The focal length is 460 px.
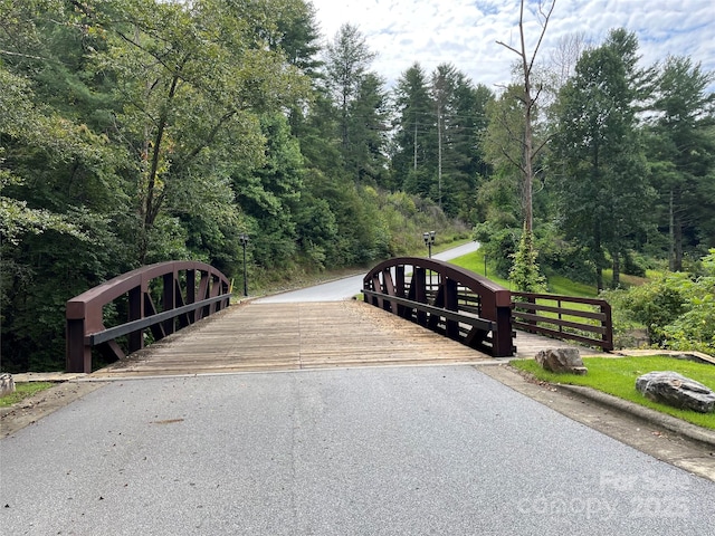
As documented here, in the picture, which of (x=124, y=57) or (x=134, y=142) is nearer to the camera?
(x=124, y=57)

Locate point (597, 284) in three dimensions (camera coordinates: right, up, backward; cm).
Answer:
(1474, -100, -2825)

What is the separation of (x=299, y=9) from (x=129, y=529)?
15428 mm

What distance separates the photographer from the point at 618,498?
2.37 m

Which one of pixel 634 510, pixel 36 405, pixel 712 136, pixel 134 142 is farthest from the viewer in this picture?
pixel 712 136

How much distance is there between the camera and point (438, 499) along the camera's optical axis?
238 centimetres

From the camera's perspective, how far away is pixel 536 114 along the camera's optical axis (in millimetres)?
29250

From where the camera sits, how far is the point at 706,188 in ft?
107

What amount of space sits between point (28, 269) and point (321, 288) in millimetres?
16684

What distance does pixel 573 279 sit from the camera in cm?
2838

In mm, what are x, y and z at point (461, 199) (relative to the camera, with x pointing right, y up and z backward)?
(11706, 7700, -51469)

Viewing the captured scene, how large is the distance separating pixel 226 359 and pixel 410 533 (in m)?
4.54

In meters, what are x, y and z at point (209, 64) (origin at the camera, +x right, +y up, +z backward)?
(-2.92, 4.03, -9.07)

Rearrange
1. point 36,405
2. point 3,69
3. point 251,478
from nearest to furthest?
point 251,478 → point 36,405 → point 3,69

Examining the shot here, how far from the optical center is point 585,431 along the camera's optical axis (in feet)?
11.0

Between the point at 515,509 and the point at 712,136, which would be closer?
the point at 515,509

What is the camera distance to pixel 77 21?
7121 millimetres

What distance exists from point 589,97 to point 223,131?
23880 mm

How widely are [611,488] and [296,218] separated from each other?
2853 centimetres

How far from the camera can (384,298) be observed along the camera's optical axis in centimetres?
1143

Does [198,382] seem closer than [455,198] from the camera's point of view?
Yes

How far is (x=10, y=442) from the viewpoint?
3.29 m

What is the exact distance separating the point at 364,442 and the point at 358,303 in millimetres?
11906
